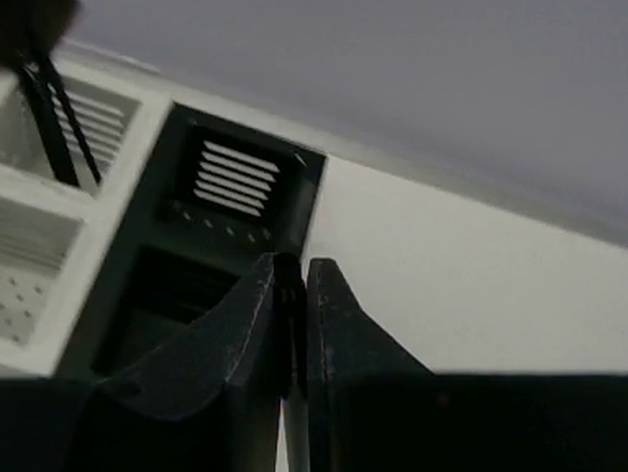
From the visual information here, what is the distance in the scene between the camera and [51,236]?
1.261ft

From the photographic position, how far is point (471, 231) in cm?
59.0

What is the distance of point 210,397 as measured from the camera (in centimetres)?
7.3

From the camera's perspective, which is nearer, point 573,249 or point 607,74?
point 607,74

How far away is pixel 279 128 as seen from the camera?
1.960ft

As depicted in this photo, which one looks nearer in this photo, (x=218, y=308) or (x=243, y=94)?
(x=218, y=308)

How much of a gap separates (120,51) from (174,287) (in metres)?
0.28

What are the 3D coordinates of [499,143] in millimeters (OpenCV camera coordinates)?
(171, -86, 584)

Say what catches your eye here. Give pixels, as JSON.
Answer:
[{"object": "slim black handle", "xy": [299, 451]}]

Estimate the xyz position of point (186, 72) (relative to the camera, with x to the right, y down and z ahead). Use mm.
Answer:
(-117, -150, 580)

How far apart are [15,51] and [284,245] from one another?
19.5cm

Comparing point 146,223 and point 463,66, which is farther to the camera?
point 463,66

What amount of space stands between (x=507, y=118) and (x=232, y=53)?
0.810ft

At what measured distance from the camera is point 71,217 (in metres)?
0.36

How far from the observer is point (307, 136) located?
0.60 m

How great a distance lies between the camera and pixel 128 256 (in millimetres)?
356

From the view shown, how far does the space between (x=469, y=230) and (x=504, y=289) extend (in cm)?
6.2

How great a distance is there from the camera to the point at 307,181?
0.41 metres
